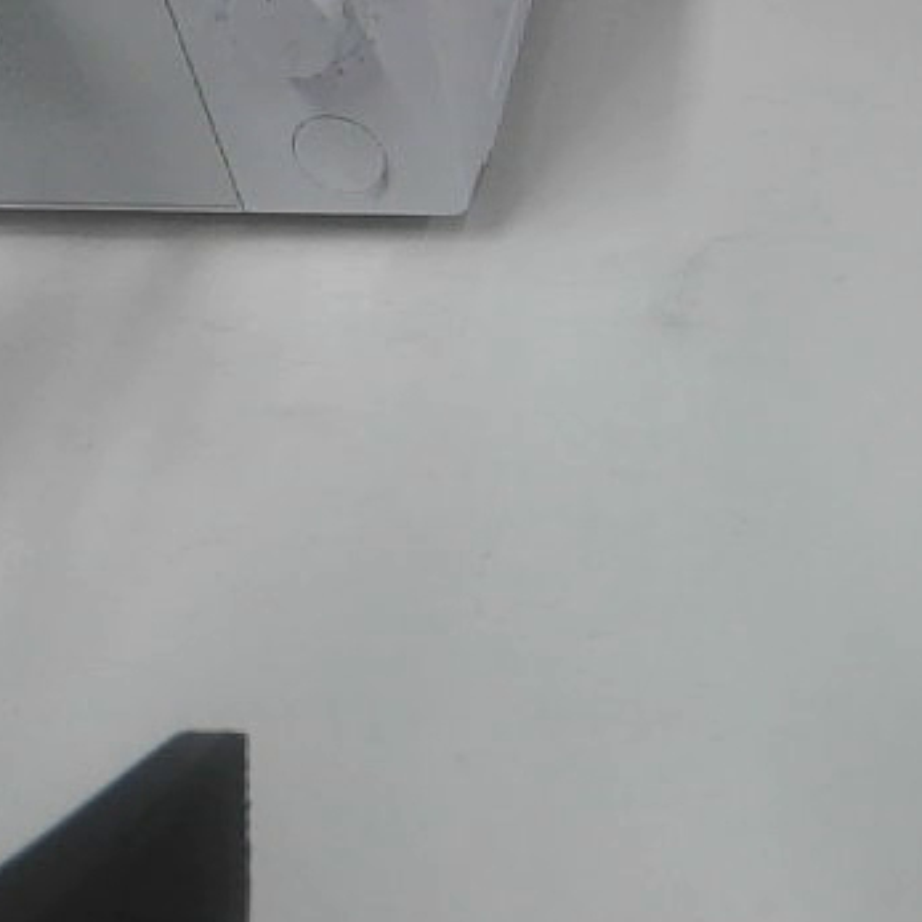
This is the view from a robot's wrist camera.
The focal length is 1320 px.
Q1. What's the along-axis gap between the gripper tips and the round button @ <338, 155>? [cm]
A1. 42.1 cm.

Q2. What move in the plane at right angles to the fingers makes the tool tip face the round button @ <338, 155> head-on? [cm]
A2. Left: 9.8 cm; up: 0.6 cm.

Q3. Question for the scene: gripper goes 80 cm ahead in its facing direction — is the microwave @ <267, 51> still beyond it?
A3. Nope.

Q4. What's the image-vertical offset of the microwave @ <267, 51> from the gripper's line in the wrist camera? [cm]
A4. Up: 4.5 cm.

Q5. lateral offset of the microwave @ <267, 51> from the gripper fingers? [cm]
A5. Left: 11.3 cm.

